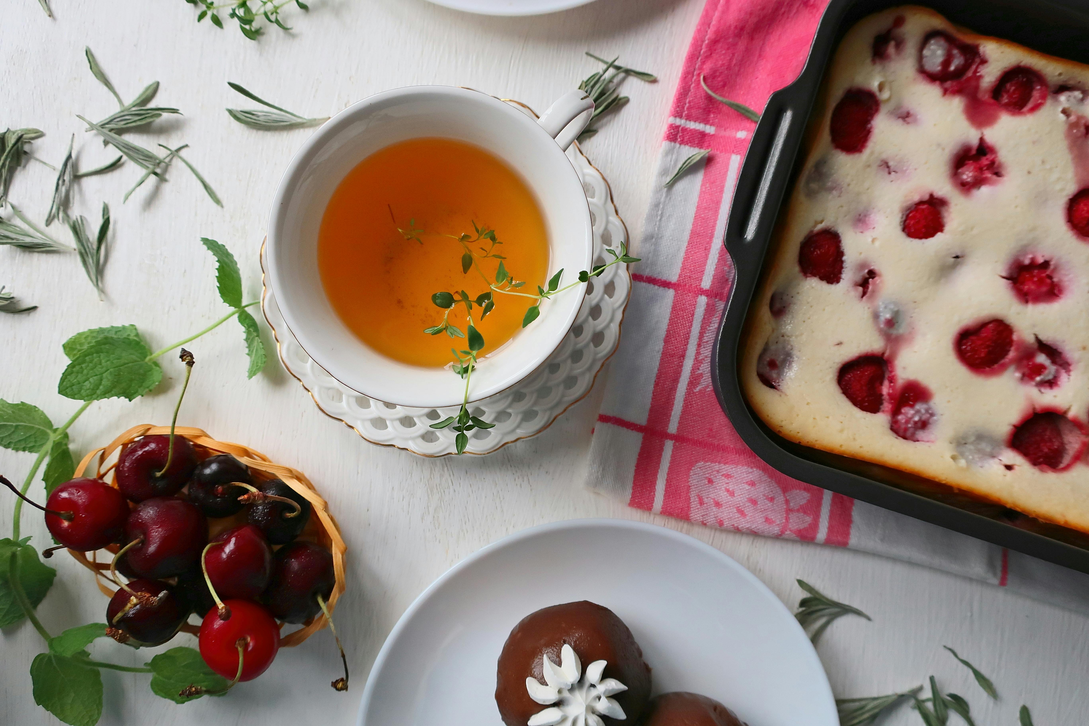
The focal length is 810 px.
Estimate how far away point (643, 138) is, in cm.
29.0
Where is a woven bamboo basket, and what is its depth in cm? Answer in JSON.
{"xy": [260, 471], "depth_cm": 27.7}
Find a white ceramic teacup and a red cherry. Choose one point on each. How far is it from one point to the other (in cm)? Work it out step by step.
White ceramic teacup: pixel (393, 129), depth ≈ 24.7 cm
Red cherry: pixel (236, 635), depth ≈ 25.6 cm
Difference across the image ≈ 16.5 cm
Depth difference = 25.6 - 24.7 = 0.9 cm
Total distance = √(difference across the image² + depth difference²) = √(16.5² + 0.9²) = 16.5 cm
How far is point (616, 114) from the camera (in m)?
0.290
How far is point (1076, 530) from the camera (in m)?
0.247
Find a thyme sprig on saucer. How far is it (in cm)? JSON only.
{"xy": [486, 305], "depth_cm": 24.4}
